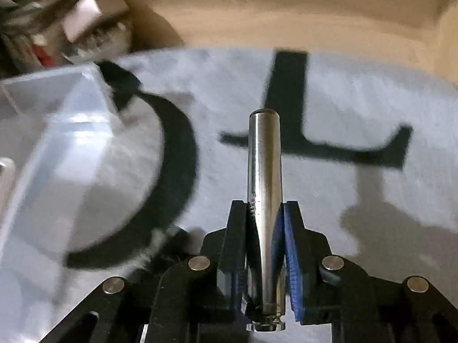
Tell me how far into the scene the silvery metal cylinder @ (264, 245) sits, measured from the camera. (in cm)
approximately 10 cm
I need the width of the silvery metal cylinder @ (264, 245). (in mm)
approximately 14 mm
